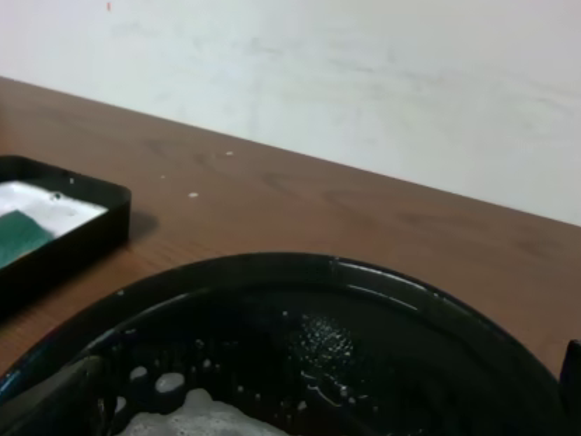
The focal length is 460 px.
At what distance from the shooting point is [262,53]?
649 millimetres

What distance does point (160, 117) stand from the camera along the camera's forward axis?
787 mm

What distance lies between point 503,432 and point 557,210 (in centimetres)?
36.8

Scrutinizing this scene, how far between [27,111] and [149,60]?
0.217 metres

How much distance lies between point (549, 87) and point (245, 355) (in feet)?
1.454

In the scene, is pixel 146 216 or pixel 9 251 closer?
pixel 9 251

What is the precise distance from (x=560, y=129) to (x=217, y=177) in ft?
1.373

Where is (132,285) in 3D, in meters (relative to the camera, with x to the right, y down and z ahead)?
(-0.122, 0.052, 0.361)

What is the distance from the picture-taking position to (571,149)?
0.507 meters

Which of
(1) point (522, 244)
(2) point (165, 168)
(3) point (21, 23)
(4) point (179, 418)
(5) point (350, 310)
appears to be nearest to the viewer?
(4) point (179, 418)

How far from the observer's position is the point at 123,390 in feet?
0.955

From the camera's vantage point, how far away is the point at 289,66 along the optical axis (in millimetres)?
637

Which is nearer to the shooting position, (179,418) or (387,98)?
(179,418)

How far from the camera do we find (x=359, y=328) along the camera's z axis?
1.132 ft

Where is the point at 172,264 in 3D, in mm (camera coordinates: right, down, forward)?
(-106, 42, 422)

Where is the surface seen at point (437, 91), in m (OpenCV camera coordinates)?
(0.184, -0.157, 0.555)

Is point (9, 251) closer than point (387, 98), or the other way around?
point (9, 251)

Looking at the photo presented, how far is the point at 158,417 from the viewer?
27.5 centimetres

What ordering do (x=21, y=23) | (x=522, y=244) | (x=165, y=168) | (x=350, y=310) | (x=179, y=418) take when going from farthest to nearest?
(x=21, y=23), (x=165, y=168), (x=522, y=244), (x=350, y=310), (x=179, y=418)

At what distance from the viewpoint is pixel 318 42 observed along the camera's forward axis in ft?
1.982

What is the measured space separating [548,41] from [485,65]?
6.9 cm

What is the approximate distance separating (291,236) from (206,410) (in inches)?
8.87

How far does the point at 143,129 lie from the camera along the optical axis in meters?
0.727
